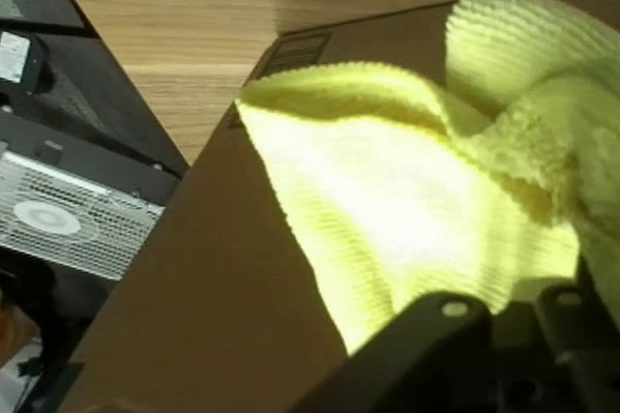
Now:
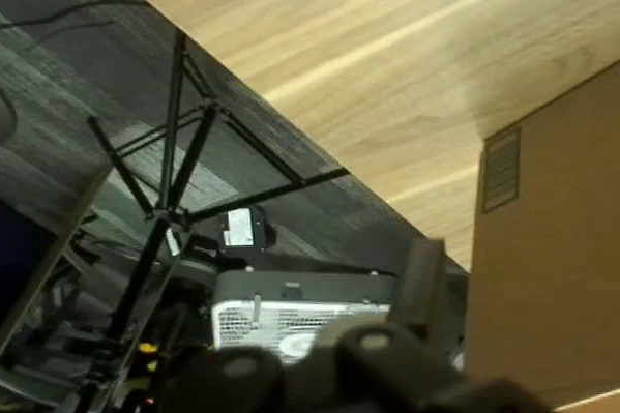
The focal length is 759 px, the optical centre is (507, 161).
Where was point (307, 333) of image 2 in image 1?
[53, 206]
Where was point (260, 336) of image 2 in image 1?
out of view
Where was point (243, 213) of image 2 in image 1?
[20, 42]
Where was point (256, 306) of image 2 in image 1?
out of view
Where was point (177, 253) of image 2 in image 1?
out of view
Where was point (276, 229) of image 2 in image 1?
[57, 76]
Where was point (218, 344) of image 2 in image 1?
out of view
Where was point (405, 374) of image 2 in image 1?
on the gripper
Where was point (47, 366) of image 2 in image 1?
out of view
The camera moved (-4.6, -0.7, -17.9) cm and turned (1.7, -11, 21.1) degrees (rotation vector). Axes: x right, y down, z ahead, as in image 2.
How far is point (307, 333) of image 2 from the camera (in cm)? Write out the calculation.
Match in image 1: (53, 206)
Lens distortion: small
With the camera's turn undone = (53, 206) rotated by (-1.7, 11, -21.1) degrees = (273, 346)
Shift in x = 273 - 307 = -34 px
Pixels from centre = 273 - 507 = -234 px
Depth = (focal length * move right - pixels from centre * move ahead) / shift = (759 * (-4.6) - (-234) * (-17.9)) / (-34) = (-3491.4 - 4188.6) / (-34) = -7680 / (-34) = 225.9 cm
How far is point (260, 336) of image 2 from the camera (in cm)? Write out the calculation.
Match in image 1: out of view, so can't triangulate
Depth ~ 222.7 cm
